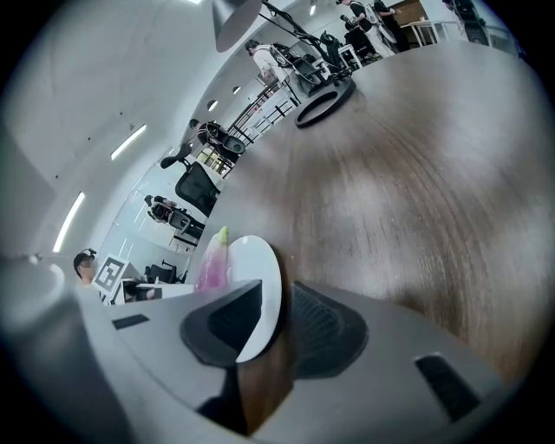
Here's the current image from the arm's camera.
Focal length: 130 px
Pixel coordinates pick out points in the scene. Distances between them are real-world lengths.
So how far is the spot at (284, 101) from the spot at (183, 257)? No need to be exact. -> Roughly 4.6 m.
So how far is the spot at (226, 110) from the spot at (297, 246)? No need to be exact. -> Roughly 4.7 m.
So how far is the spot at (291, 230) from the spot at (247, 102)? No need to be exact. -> Roughly 4.6 m.
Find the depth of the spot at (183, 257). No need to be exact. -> 3.2 m, roughly.
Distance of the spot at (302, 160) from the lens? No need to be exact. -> The spot at (302, 160) sits about 0.2 m away.
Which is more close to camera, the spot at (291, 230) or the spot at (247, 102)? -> The spot at (291, 230) is closer.
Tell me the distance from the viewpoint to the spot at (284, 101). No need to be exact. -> Roughly 2.0 m.
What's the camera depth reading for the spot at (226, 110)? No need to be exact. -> Depth: 3.1 m.
